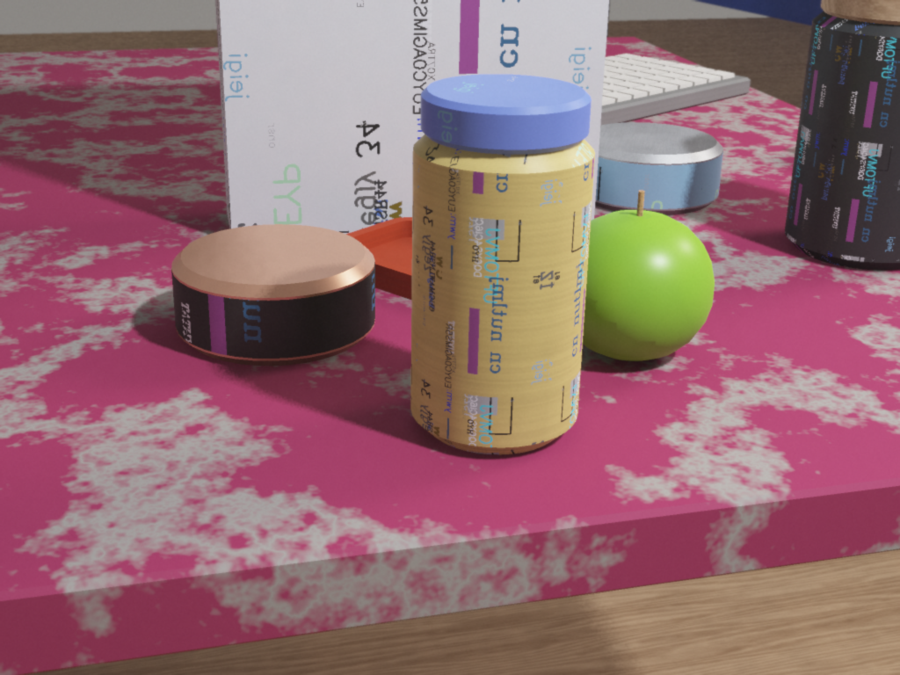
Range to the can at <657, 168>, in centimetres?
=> 68.0 cm
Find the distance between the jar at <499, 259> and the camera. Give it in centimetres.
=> 39.8 cm
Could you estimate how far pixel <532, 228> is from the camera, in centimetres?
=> 39.5 cm
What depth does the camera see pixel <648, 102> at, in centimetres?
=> 91.2 cm
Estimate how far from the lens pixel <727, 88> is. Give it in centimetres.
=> 97.8 cm
